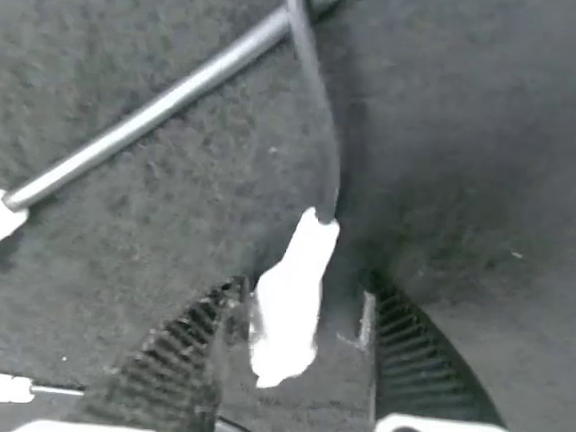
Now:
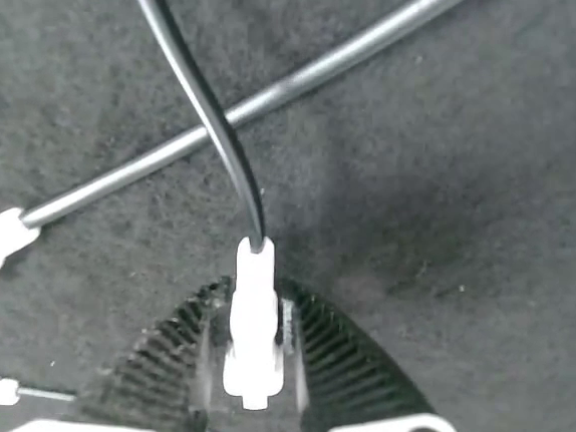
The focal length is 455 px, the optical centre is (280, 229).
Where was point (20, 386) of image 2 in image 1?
[34, 384]
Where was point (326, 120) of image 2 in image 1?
[344, 53]
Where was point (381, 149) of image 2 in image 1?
[414, 86]
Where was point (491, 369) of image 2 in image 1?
[552, 348]
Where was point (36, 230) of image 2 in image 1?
[23, 212]
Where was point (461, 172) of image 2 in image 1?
[515, 109]
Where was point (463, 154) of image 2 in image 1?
[517, 85]
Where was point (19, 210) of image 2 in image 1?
[2, 192]
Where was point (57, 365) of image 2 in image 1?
[69, 360]
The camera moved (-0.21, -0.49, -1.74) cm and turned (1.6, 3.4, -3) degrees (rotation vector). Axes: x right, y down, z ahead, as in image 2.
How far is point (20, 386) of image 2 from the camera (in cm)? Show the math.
Same point in image 1: (34, 384)
Lens distortion: small
With the camera's turn undone = (34, 384) rotated by (-1.6, -3.4, 3) degrees = (-13, 390)
Shift in x = -13 - 20 = -33 px
Pixels from centre = -13 - 280 = -293 px
Depth = (focal length * move right - pixels from centre * move ahead) / shift = (455 * (-0.21) - (-293) * (-1.74)) / (-33) = (-95.55 - 509.82) / (-33) = -605.37 / (-33) = 18.3 cm
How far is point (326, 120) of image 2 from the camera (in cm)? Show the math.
Same point in image 1: (344, 53)
Lens distortion: small
With the camera's turn undone = (344, 53) rotated by (-1.6, -3.4, 3) degrees = (325, 71)
Shift in y = 71 - 120 = -49 px
Pixels from centre = 71 - 229 = -158 px
Depth = (focal length * move down - pixels from centre * move ahead) / shift = (455 * (-0.49) - (-158) * (-1.74)) / (-49) = (-222.95 - 274.92) / (-49) = -497.87 / (-49) = 10.2 cm
